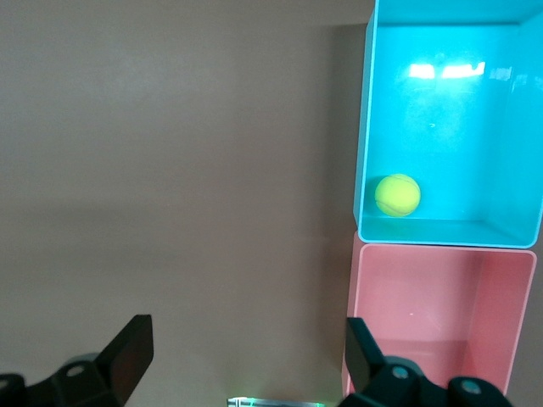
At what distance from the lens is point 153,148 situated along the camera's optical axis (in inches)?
21.58

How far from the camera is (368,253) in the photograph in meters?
0.562

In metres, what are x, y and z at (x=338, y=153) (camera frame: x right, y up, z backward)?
(0.105, 0.082, -0.531)

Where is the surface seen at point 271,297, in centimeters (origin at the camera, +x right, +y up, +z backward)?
(-0.5, -16.8, -59.6)

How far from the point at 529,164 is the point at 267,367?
1.812ft

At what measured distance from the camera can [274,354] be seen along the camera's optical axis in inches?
24.55

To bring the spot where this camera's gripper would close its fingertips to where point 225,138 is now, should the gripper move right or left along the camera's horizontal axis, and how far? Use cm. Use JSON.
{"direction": "left", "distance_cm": 6.8}

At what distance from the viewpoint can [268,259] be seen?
1.901 ft

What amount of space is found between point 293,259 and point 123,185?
323 mm

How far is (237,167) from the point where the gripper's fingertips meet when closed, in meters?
0.404

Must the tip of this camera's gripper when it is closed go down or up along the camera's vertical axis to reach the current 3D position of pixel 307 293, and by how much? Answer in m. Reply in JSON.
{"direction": "down", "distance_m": 0.100}

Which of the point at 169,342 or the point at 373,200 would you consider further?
the point at 169,342

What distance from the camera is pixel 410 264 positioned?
0.562 meters

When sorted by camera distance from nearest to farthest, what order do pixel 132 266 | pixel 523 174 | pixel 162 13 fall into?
pixel 523 174 → pixel 162 13 → pixel 132 266

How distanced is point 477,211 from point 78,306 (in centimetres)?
74.2

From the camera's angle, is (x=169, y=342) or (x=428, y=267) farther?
(x=169, y=342)

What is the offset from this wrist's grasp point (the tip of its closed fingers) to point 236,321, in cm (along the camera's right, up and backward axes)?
(-5.9, -15.9, -44.9)

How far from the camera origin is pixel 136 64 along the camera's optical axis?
1.702ft

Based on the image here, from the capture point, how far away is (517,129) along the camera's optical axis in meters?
0.476

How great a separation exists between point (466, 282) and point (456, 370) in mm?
177

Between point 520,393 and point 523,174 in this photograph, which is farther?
point 520,393

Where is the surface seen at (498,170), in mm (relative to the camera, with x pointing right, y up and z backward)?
(354, 54, -513)

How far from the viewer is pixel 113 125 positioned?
0.544m

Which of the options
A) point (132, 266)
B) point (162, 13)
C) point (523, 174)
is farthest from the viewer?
point (132, 266)

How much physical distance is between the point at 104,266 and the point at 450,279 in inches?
24.37

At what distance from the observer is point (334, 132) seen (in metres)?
0.523

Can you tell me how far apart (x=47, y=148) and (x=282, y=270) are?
45.8 cm
